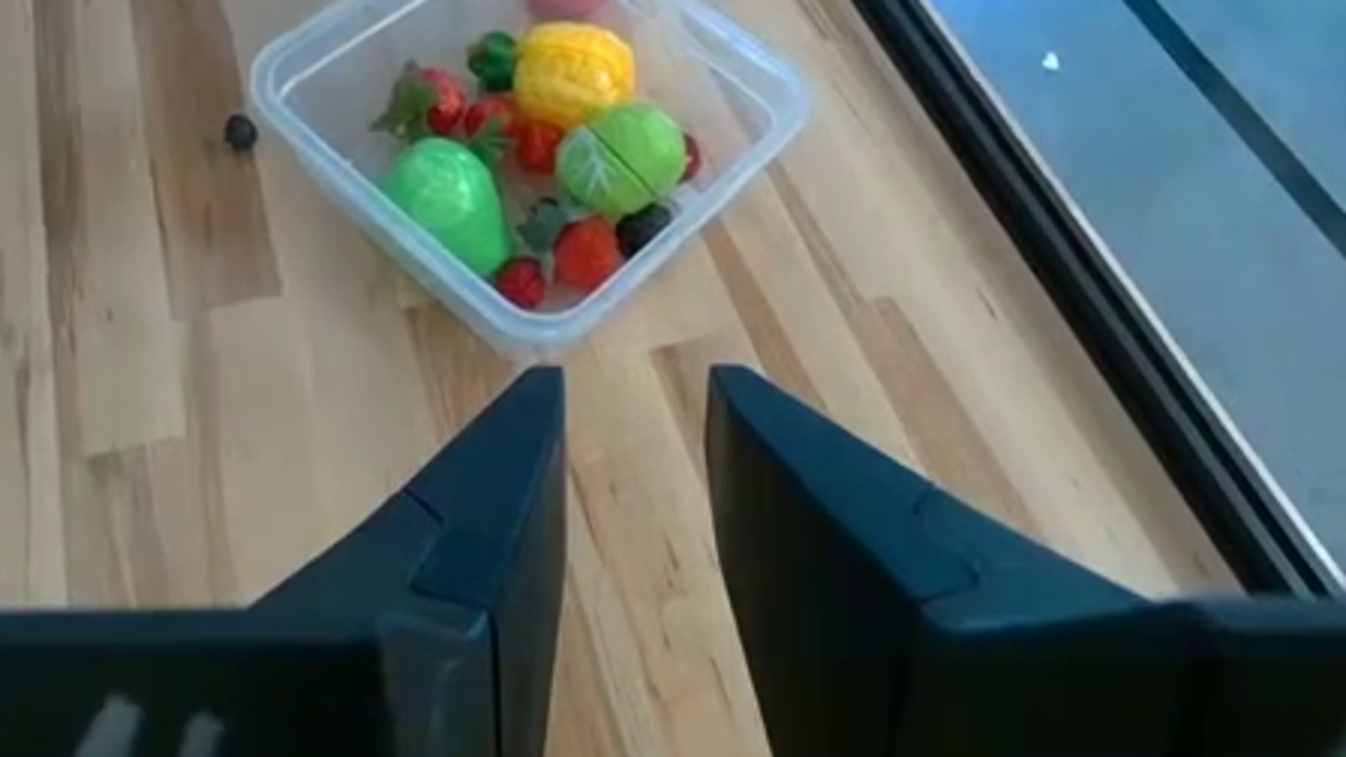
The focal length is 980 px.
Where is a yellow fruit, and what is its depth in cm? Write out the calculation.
Pixel: (575, 76)
Edge pixels: (515, 75), (632, 75)
Size in the image = 632 − 515 = 117 px
True size ≈ 5.0 cm
Depth = focal length × true size / size in the image = 980 × 5.0 / 117 = 41.9 cm
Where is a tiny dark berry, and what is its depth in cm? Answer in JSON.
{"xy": [232, 130], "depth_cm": 43.4}
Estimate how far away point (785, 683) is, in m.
0.08
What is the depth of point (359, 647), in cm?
3.5
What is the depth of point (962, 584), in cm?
6.0
